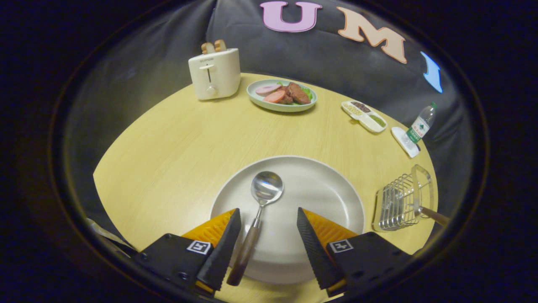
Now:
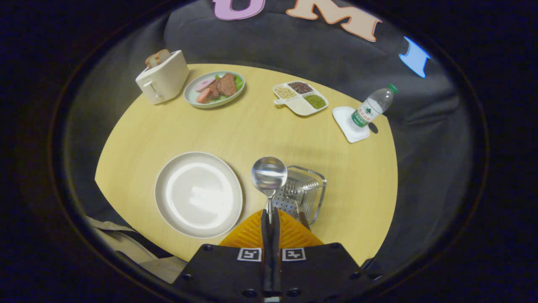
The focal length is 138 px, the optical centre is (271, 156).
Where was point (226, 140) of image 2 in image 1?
[317, 148]
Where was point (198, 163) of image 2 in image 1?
[290, 172]
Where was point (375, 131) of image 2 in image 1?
[419, 149]
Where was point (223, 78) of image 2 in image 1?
[290, 86]
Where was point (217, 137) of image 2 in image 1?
[304, 144]
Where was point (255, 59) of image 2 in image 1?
[307, 76]
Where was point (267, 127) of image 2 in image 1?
[352, 140]
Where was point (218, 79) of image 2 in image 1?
[284, 86]
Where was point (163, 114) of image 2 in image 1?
[215, 111]
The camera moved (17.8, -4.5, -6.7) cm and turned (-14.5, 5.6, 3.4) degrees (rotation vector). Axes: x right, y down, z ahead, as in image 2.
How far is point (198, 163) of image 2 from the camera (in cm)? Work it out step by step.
In image 1: (290, 172)
Lens distortion: too large to triangulate
Depth by eye: about 28.6 cm
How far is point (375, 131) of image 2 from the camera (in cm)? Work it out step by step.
In image 1: (419, 149)
Lens distortion: too large to triangulate
Depth by eye: about 40.9 cm
